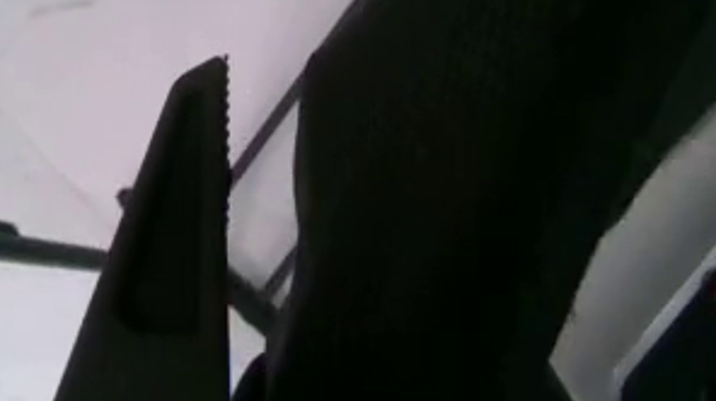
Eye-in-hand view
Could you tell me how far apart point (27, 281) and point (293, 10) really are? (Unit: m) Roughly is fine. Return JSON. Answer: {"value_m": 0.6}
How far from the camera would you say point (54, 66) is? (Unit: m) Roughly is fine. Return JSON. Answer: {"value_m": 1.3}
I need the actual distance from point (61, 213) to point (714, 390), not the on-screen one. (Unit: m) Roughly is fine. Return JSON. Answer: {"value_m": 0.9}
